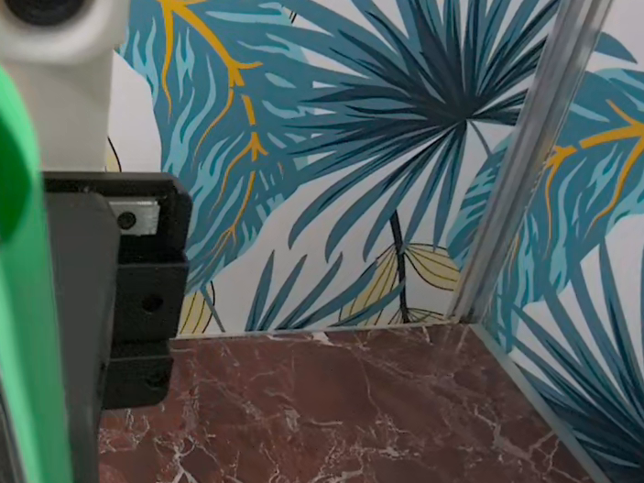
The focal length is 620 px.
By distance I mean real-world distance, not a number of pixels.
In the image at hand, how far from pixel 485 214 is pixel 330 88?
0.299 metres

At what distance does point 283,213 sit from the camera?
83.0cm

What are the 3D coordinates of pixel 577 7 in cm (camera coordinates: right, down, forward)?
(25.1, -23.1, 80.9)

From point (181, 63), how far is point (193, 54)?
1.5 cm

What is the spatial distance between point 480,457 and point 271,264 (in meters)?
0.322

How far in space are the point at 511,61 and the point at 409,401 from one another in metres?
0.385

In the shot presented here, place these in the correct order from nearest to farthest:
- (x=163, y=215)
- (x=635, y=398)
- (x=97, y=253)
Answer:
(x=97, y=253), (x=163, y=215), (x=635, y=398)

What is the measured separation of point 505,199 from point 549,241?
0.225ft

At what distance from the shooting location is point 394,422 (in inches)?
30.60

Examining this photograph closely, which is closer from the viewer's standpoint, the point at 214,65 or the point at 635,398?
the point at 214,65

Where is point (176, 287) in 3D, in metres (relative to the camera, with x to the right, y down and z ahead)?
(-0.045, 0.013, 0.189)

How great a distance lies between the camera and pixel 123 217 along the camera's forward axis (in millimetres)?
181

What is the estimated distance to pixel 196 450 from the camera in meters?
0.667

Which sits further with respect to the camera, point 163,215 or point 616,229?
point 616,229

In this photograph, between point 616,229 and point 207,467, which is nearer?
point 207,467

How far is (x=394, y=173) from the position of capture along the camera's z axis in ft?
2.818

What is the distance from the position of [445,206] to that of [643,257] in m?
0.222

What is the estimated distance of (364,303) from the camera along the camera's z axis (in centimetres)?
96.9

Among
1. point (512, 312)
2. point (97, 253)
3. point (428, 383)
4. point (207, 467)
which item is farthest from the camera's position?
point (512, 312)

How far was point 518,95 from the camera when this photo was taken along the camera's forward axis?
0.864m

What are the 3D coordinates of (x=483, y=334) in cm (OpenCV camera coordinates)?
(20.2, 12.3, 97.0)

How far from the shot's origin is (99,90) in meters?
0.151

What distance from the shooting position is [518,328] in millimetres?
934
